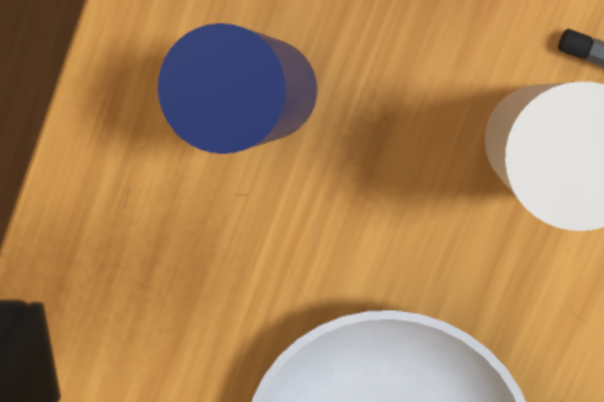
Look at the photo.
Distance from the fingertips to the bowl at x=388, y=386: 21 centimetres.
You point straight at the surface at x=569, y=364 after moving 7 centimetres right and 13 centimetres down.
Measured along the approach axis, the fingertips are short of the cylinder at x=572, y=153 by 11 centimetres.
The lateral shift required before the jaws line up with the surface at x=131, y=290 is 10 centimetres left.
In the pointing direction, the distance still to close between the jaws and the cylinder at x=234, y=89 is 13 centimetres.
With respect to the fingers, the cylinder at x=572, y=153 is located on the right.
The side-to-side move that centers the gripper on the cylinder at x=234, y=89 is 4 centimetres left.
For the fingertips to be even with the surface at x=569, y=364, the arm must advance 16 centimetres.
